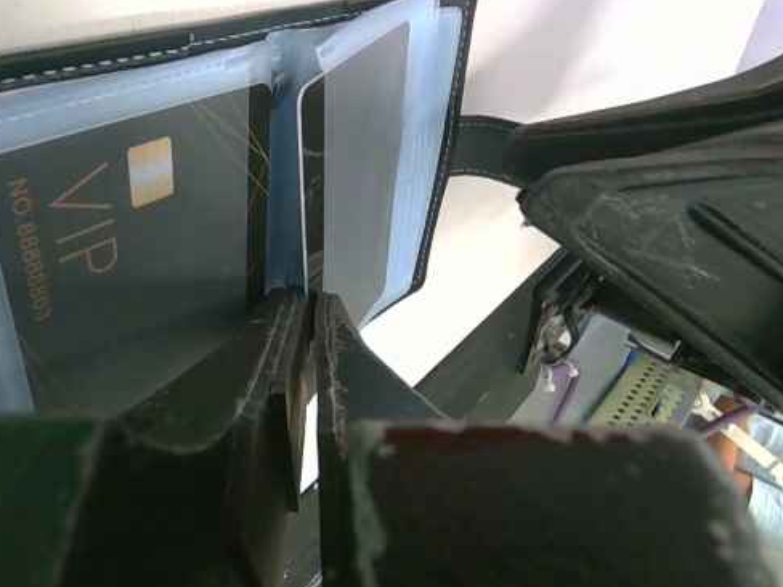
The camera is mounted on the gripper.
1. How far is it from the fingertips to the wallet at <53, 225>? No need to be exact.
~68 millimeters
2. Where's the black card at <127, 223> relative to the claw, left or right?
Left
